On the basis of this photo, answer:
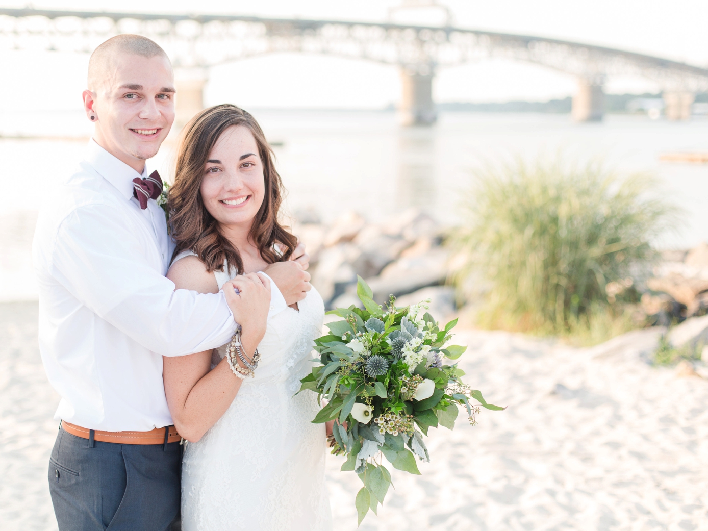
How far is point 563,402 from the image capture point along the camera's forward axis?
472cm

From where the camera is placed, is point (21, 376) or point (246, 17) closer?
point (21, 376)

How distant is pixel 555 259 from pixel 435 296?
1.46 meters

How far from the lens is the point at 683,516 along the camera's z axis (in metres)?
3.19

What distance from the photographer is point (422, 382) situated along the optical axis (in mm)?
1912

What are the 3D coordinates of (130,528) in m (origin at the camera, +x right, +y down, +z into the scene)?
(-0.68, 0.80, 1.85)

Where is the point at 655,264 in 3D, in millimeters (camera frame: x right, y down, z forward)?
(3094, -11, 6419)

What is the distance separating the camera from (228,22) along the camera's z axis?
6844cm

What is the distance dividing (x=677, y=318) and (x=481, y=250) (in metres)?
2.02

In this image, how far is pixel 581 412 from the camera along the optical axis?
4533 millimetres

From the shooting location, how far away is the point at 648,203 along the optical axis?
6515 millimetres

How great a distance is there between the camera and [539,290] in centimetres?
620

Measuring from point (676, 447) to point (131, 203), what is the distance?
12.0ft

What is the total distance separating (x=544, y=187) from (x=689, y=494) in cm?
372

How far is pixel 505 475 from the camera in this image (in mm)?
3709

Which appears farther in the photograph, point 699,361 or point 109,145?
point 699,361

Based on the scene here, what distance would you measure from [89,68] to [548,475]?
3247 mm

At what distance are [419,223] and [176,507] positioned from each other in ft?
31.0

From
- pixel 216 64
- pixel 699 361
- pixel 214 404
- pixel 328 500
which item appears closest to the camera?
pixel 214 404

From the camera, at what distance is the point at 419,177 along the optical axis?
2725 cm

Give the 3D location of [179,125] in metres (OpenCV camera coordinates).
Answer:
(-15.50, -12.44, 54.33)

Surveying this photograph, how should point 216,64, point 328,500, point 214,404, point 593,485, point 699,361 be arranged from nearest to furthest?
1. point 214,404
2. point 328,500
3. point 593,485
4. point 699,361
5. point 216,64

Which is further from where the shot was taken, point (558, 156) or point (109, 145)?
point (558, 156)
